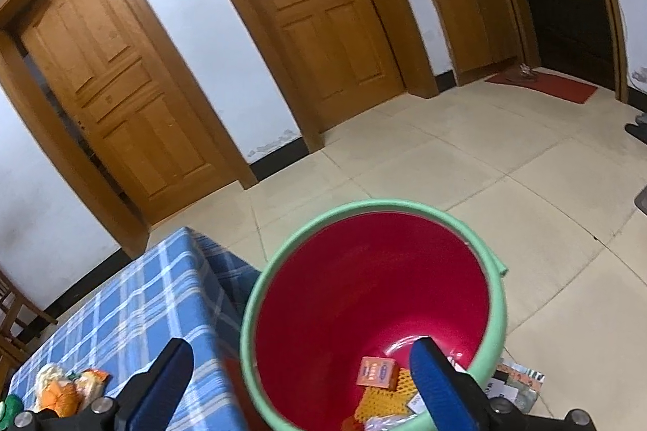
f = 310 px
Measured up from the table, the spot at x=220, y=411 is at 0.0 centimeters.
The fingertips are 7.7 centimeters off the table.
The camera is 18.0 centimeters above the table.
